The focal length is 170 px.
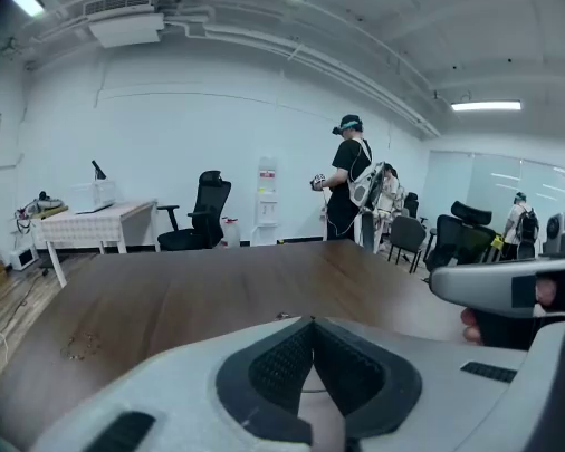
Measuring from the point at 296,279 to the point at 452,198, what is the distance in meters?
4.320

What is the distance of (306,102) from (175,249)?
2574 mm

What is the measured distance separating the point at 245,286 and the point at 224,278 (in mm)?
75

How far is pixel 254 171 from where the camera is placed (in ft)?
7.483

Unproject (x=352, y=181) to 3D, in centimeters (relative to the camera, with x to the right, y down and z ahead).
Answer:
(50.4, -33.5, 115.1)

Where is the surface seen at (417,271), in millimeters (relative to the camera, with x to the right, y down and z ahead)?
(1947, 669, 1944)

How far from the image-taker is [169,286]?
16.79 inches

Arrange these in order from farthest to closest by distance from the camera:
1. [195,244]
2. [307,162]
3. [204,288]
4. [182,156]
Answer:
[307,162] > [182,156] > [195,244] > [204,288]

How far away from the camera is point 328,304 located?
0.399m

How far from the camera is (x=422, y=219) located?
320.8 centimetres

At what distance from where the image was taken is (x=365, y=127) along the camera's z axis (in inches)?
104.12

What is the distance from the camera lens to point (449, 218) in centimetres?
98.0

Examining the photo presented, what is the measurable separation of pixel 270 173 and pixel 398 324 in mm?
2172

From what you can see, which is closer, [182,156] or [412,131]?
[182,156]

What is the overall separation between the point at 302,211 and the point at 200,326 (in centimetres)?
241.6

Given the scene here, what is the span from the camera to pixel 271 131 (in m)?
2.217

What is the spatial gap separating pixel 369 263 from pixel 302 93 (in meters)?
2.673

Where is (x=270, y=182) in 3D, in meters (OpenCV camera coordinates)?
(-0.163, -0.584, 2.252)

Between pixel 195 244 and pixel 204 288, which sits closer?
pixel 204 288

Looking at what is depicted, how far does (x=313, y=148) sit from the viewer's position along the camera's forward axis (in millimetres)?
2454

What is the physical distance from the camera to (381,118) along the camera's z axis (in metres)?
2.703

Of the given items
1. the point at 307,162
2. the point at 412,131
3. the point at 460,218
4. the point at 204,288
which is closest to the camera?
the point at 204,288

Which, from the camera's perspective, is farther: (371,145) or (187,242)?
(371,145)
